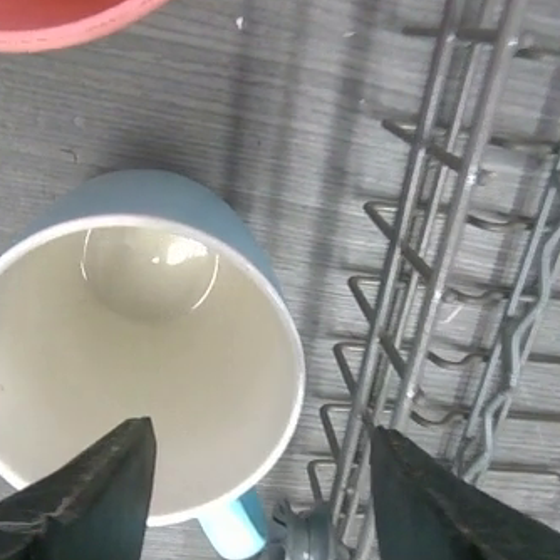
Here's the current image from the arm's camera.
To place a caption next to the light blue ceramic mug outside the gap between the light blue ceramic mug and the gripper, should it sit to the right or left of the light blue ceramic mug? Left
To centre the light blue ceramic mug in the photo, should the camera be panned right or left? Left
